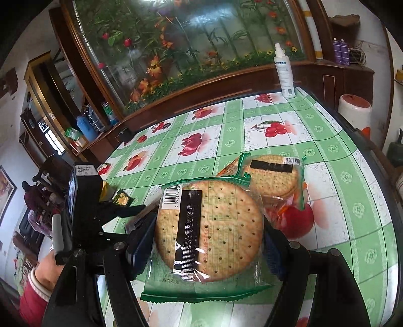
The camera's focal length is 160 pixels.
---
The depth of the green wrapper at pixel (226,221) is 4 inches.
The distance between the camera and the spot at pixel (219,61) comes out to 37 inches.
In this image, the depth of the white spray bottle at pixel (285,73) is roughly 13 inches.
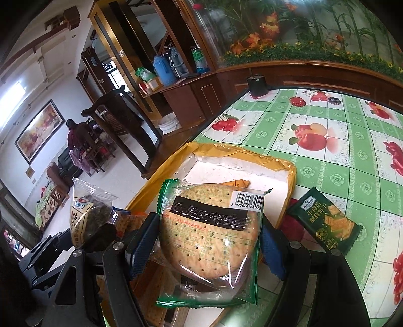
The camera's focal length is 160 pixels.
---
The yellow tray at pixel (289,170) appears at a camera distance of 6 inches.
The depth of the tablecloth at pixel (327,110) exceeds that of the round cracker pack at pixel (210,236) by 6 inches.
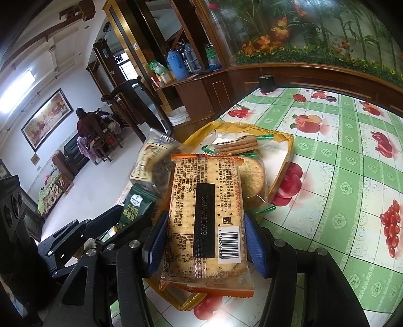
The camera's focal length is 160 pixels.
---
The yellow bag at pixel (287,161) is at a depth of 8 inches.
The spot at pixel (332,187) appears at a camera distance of 7 inches.
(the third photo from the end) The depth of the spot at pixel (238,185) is 5 inches.
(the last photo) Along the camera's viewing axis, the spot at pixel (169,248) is 4 inches out.
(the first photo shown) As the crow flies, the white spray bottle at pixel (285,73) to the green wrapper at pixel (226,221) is 17 inches.
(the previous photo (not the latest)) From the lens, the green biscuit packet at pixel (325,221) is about 5 inches away.
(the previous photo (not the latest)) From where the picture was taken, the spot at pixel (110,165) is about 100 inches away.
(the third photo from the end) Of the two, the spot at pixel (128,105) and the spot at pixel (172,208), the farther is the spot at pixel (128,105).
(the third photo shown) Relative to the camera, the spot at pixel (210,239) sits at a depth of 4 inches.
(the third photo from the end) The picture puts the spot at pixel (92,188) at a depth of 4 inches.
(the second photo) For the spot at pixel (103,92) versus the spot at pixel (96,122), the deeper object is the spot at pixel (103,92).
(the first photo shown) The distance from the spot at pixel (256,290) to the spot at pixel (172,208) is 3 inches.
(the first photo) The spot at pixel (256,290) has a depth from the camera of 3 inches.
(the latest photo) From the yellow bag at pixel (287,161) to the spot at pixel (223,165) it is 5 inches.
